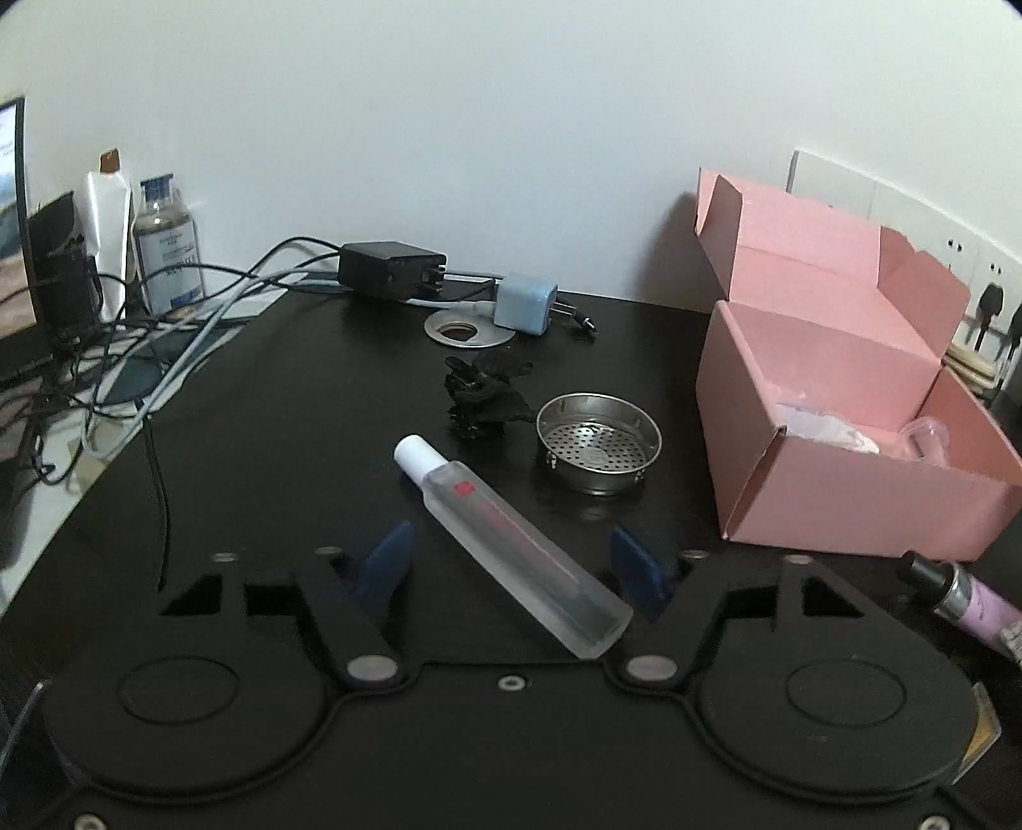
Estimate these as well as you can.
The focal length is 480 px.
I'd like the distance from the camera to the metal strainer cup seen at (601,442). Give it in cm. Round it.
22 cm
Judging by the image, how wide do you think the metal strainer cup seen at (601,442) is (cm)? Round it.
6 cm
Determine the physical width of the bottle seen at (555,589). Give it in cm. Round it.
2 cm
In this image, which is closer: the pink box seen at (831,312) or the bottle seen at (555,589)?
the bottle
